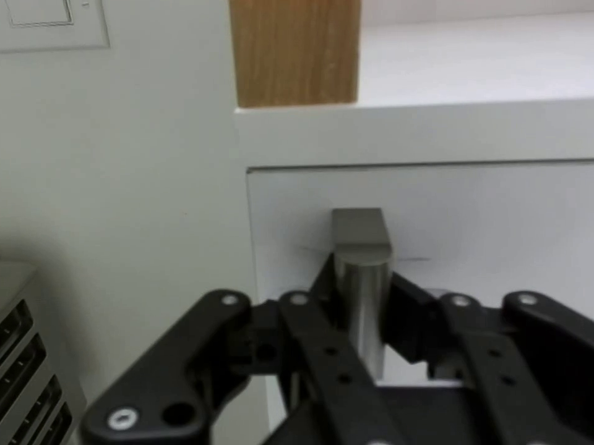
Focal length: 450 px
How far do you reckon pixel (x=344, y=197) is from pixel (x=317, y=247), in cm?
Approx. 2.1 centimetres.
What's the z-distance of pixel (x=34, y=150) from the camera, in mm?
Approx. 510 millimetres.
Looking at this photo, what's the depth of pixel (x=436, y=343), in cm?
Approx. 10.1 centimetres.
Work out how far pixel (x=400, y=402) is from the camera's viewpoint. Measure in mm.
Approx. 89 millimetres.
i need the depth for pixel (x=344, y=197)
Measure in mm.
Approx. 155 millimetres.
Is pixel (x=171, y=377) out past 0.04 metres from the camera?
Yes.
